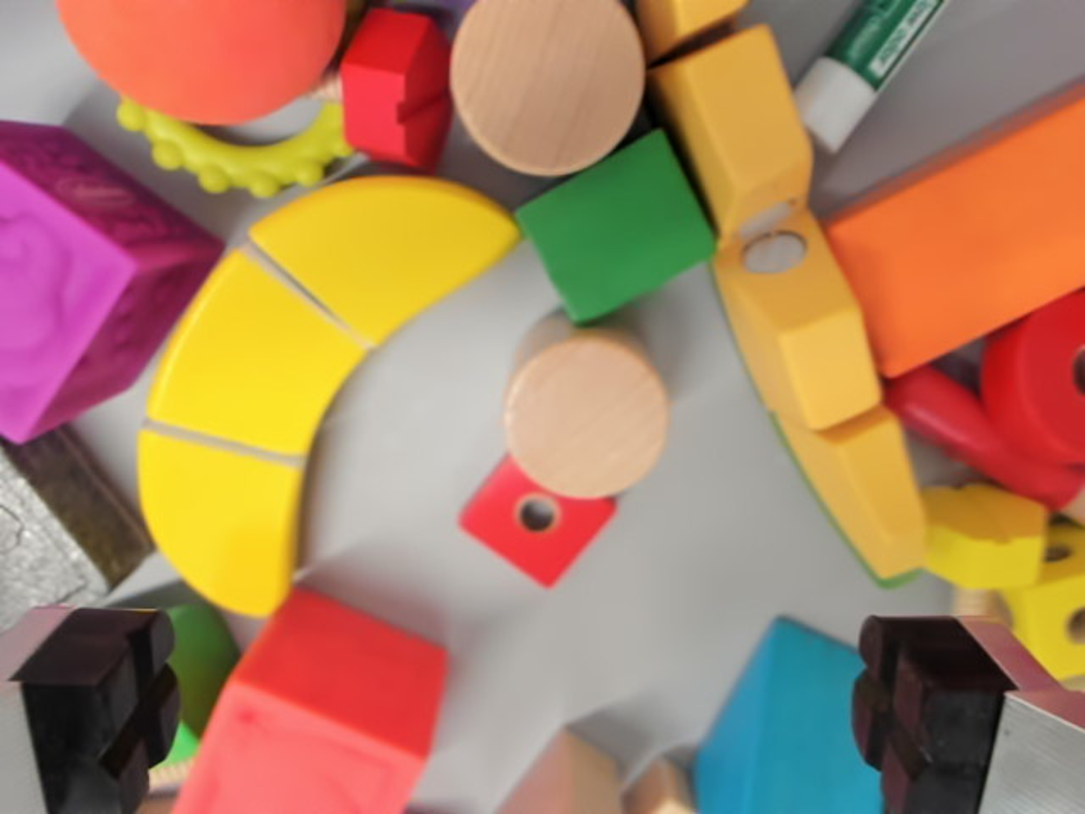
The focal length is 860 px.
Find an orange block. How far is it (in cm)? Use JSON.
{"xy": [973, 245], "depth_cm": 22.1}
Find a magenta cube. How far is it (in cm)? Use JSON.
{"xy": [104, 263], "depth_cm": 19.6}
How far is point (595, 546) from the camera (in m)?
0.267
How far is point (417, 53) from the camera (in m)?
0.199
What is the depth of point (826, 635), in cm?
27.4
